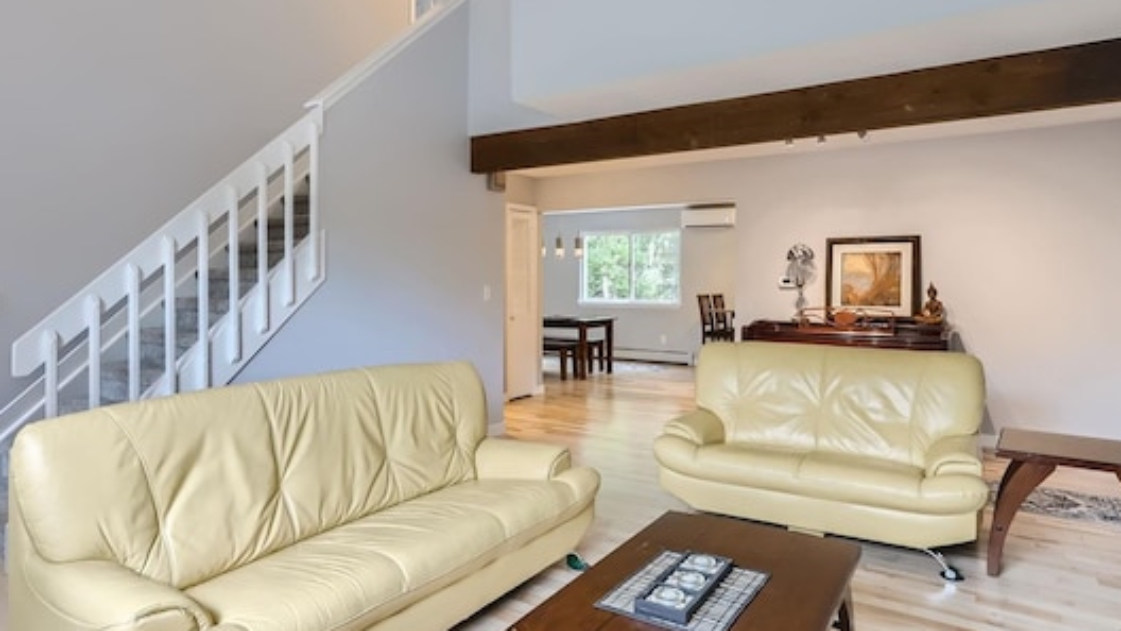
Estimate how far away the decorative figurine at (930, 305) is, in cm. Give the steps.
Edge pixels: (930, 281), (930, 324)
True span ≈ 34.0 cm
Apparent span = 324 - 281 = 43 px
Focal length ≈ 720 px
Distance from the camera = focal length * true span / apparent span = 720 * 34.0 / 43 = 569.3 cm
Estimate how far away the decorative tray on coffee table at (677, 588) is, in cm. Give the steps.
Edge pixels: (635, 611), (731, 561)
True span ≈ 28.8 cm
Apparent span = sqrt((731 - 635)^2 + (611 - 561)^2) = 108 px
Distance from the camera = focal length * true span / apparent span = 720 * 28.8 / 108 = 192.0 cm
